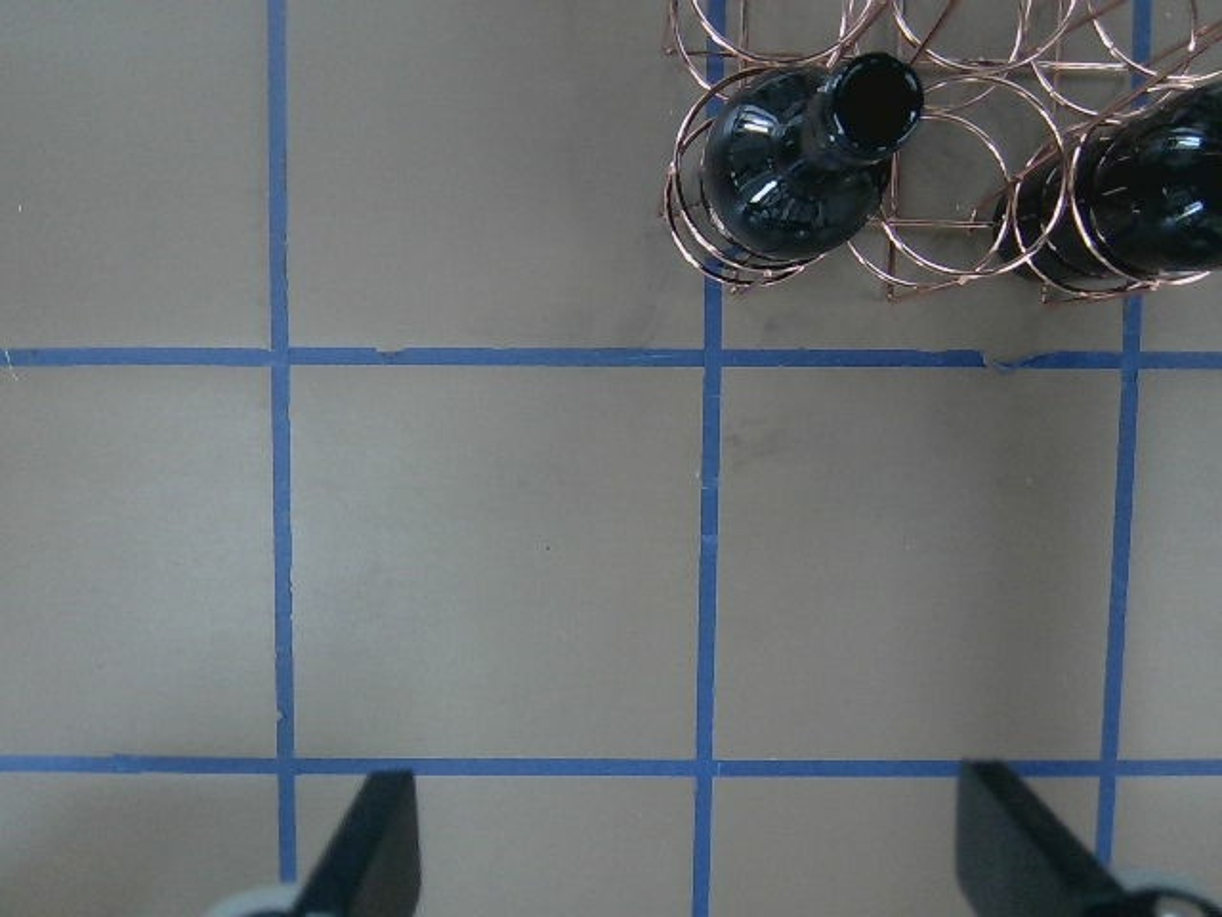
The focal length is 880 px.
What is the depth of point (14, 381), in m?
0.503
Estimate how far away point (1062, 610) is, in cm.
51.2
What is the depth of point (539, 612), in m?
0.512
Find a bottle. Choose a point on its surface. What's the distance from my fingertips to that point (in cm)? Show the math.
Where the fingertips would meet: pixel (682, 784), depth ≈ 16.0 cm
Bottle: pixel (795, 167), depth ≈ 30.7 cm
Forward = object depth − fingertip depth = 30.7 − 16.0 = 14.7 cm
Right of the fingertips ≈ 4.9 cm
Down from the fingertips ≈ -15.9 cm
Distance = √(forward² + right² + down²) = √(14.7² + 4.9² + (-15.9)²) = 22.2 cm
